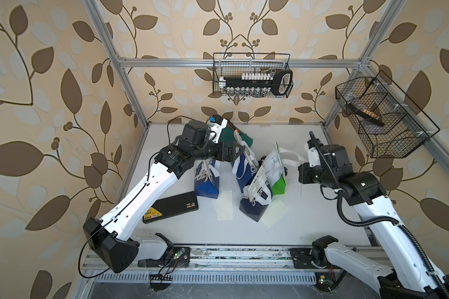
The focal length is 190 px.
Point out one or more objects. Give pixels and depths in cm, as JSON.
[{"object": "dark object in right basket", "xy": [365, 115], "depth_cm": 75.6}]
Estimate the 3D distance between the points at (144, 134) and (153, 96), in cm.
28.0
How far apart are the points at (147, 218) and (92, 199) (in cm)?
23.6
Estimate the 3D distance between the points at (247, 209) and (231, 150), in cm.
35.0
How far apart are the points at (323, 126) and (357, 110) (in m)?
0.521
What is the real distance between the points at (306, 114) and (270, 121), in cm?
22.5
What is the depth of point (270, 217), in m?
0.864
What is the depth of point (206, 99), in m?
1.118
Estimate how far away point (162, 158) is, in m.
0.494
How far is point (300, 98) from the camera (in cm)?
111.4
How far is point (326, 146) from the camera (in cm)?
55.1
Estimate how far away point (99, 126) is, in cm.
83.9
